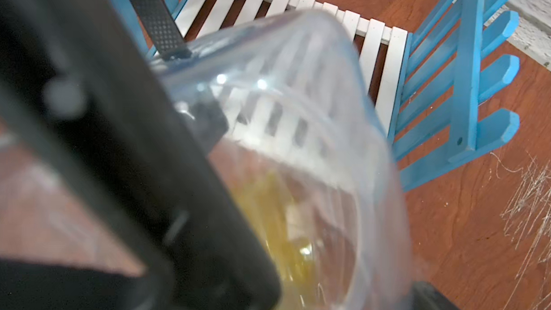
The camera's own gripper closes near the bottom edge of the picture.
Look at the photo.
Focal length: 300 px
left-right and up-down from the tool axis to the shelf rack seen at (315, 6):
Right 6.4 cm and up 4.5 cm
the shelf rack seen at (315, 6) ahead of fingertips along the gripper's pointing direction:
37.1 cm
